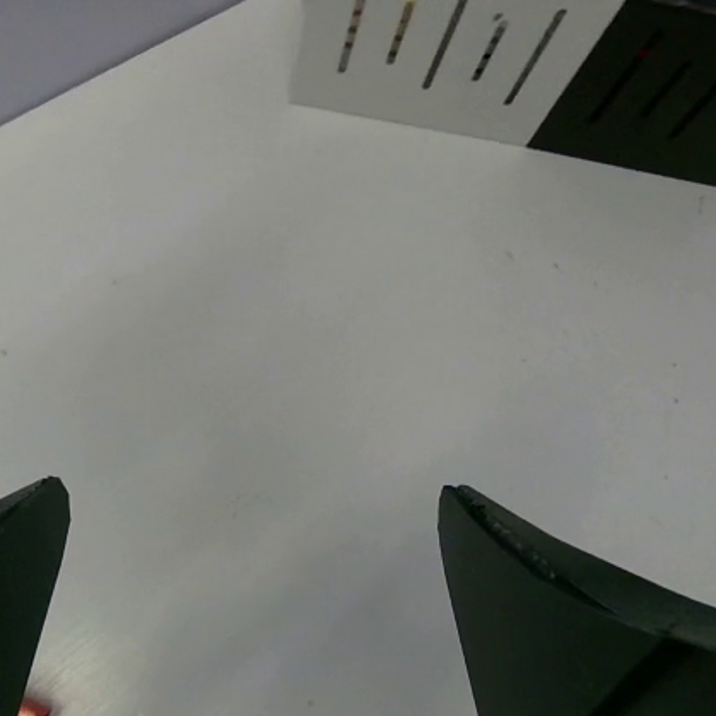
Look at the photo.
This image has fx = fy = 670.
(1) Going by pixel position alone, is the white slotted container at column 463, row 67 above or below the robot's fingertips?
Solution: Above.
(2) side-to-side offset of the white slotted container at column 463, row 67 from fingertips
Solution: Right by 12.8 centimetres.
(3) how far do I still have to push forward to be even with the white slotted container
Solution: Around 39.4 centimetres.
